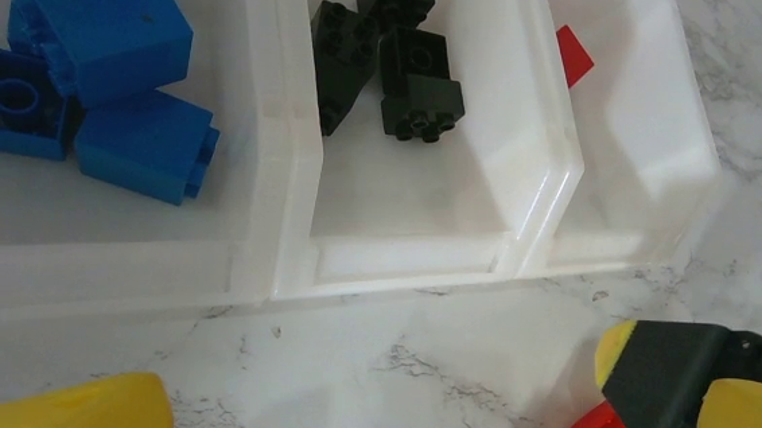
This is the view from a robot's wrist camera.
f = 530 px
How do I get my jaws over to the blue lego located at (148,141)? Need all three directions. I need it in m. No need to be exact. Number only. Positive means right and up and forward.
[-0.11, 0.01, 0.12]
